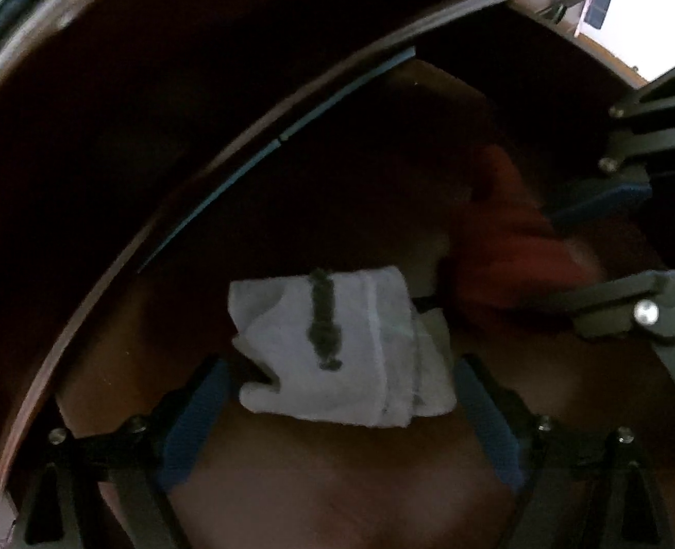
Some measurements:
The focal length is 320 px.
* **deeper object, point (592, 320) vs point (370, 542):** point (370, 542)
* **straight-line distance point (592, 320) to point (446, 464) (m):** 0.077
* **distance from camera to point (446, 464) (m):** 0.103
* **direct distance point (267, 512)–point (370, 542) (m):** 0.045
